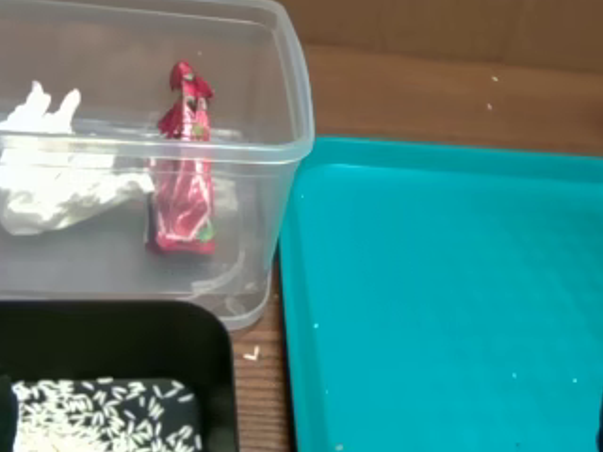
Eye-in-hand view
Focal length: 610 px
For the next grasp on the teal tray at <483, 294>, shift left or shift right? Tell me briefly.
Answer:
It's right for the teal tray at <483, 294>.
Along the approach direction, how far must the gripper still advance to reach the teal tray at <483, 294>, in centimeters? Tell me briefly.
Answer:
About 21.7 cm.
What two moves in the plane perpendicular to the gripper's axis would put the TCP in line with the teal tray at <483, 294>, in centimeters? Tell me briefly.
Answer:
It's 9.9 cm to the right and 14.1 cm down.
